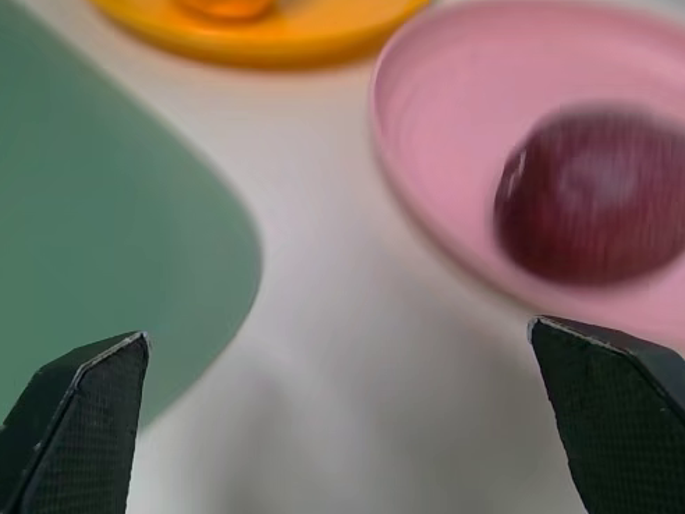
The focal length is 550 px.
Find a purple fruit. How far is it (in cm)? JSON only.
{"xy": [604, 197], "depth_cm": 15.8}
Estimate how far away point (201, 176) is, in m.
0.214
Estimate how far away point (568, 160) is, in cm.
16.4
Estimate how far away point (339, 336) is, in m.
0.179
